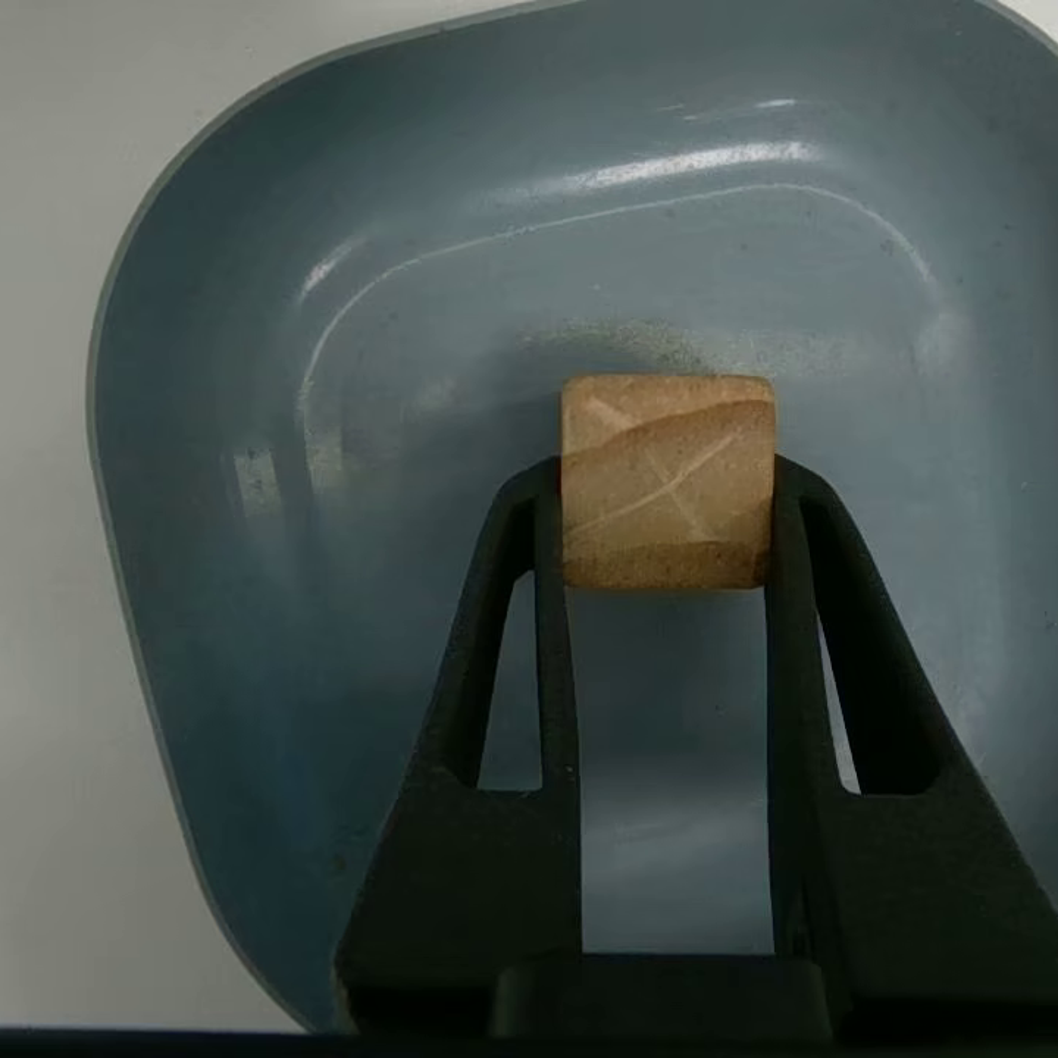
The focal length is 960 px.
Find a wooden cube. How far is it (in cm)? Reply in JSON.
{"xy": [667, 507], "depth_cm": 11.0}
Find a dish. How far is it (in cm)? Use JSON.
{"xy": [1033, 588], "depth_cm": 13.6}
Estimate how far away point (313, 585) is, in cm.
13.4
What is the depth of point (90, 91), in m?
0.131
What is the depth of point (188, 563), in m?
0.129
